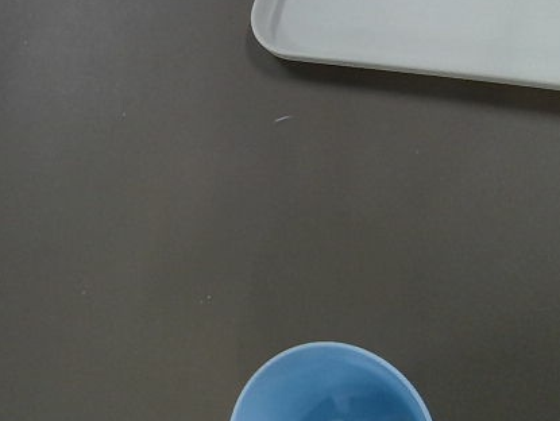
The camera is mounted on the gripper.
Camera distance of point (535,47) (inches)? 13.6
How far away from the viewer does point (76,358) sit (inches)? 14.2
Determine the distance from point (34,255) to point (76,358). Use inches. 3.0
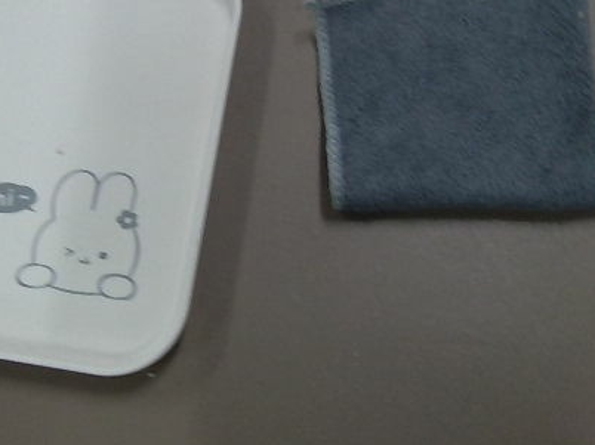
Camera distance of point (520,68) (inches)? 13.0
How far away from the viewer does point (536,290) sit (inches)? 12.0
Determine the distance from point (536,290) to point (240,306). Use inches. 5.1
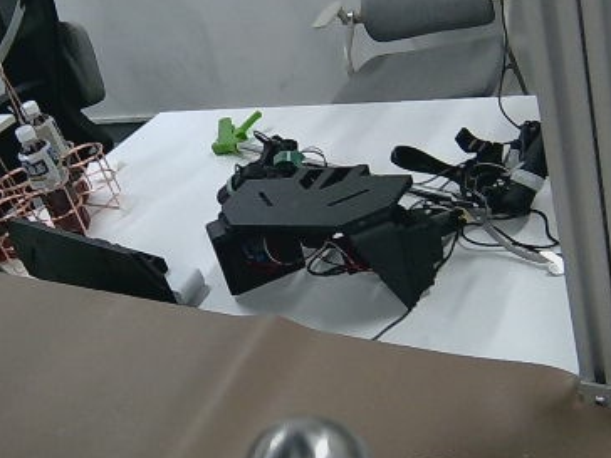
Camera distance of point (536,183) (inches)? 38.5
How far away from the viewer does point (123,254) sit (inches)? 37.5
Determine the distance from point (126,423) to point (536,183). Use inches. 22.3
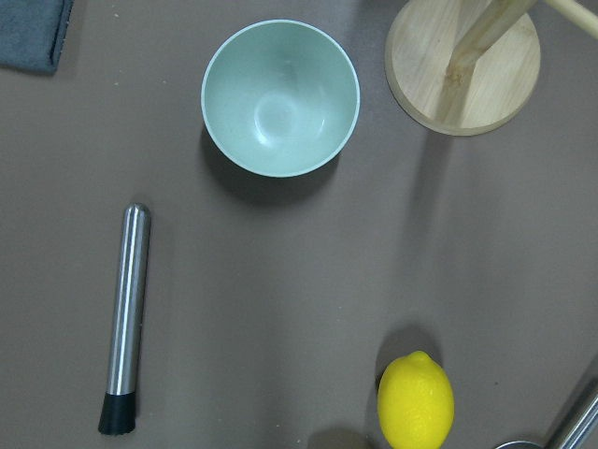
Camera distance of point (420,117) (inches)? 16.4
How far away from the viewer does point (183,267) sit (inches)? 16.3
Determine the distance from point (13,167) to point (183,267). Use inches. 7.5
